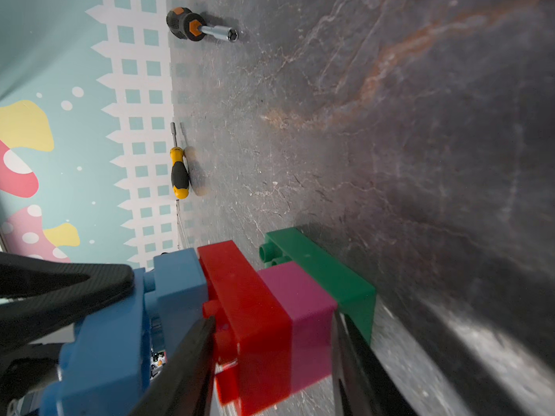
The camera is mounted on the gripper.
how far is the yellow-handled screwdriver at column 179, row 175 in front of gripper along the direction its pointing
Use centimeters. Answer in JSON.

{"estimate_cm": 39.8}

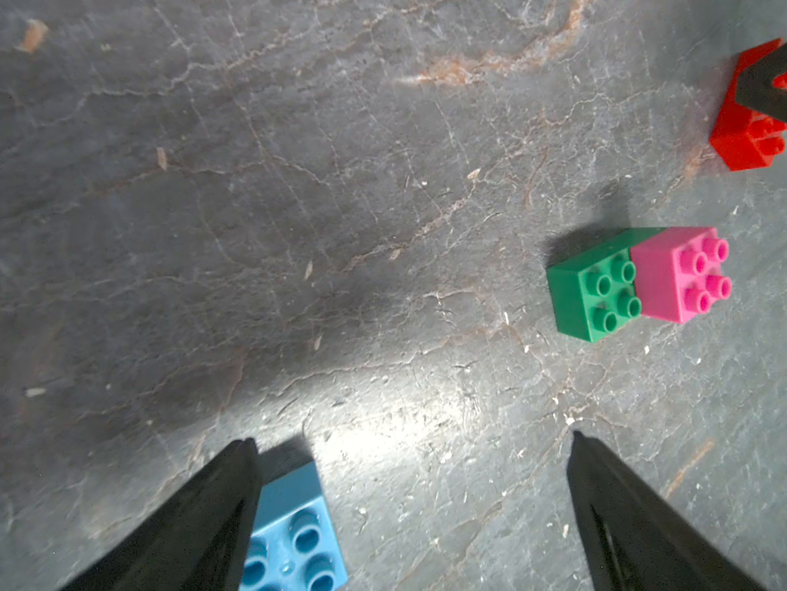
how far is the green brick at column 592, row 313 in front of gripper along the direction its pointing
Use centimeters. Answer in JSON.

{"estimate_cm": 6.8}

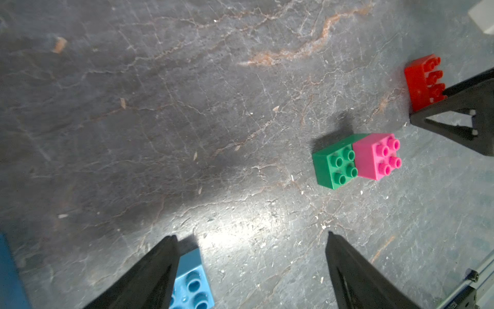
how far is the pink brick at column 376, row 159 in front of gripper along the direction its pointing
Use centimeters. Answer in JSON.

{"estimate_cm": 6.8}

